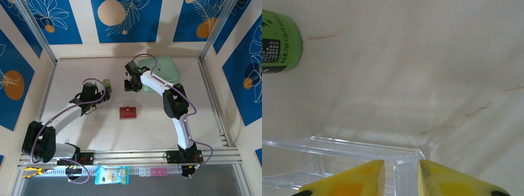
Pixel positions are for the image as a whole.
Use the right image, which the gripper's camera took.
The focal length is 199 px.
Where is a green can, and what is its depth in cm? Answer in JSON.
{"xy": [266, 40], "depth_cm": 13.4}
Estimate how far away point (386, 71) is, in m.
0.146
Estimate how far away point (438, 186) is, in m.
0.067
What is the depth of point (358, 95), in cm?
15.7
